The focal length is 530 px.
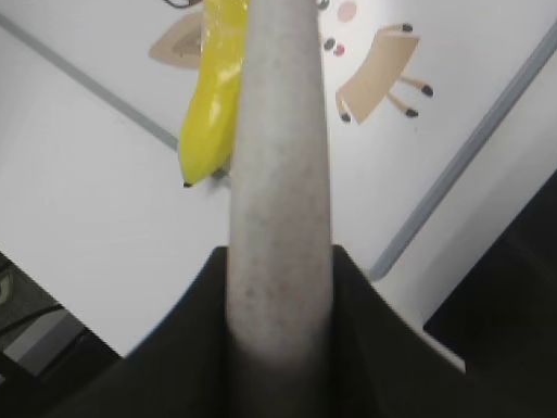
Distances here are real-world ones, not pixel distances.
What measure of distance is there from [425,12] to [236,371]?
0.867ft

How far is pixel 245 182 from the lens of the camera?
0.299ft

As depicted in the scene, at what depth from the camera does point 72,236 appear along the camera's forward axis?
15.78 inches

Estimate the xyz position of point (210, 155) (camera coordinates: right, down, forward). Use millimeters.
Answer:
(-41, -32, 321)

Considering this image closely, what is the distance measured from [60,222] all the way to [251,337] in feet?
1.154

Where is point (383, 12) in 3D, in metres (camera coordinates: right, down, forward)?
(0.061, -0.114, 0.303)

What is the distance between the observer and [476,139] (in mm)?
300

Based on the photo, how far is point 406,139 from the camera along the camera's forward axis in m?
0.312

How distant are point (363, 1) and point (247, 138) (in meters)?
0.246

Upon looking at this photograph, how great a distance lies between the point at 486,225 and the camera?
312 millimetres

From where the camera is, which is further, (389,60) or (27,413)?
(27,413)

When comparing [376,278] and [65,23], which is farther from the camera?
[65,23]

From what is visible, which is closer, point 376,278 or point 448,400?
point 448,400

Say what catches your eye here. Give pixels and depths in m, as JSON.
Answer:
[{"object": "banana", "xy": [214, 98], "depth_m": 0.308}, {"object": "knife handle", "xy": [274, 130], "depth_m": 0.090}]

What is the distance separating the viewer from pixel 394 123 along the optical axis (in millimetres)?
312

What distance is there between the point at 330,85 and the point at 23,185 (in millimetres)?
247

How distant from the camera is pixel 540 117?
0.293m

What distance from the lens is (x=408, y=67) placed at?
11.98 inches
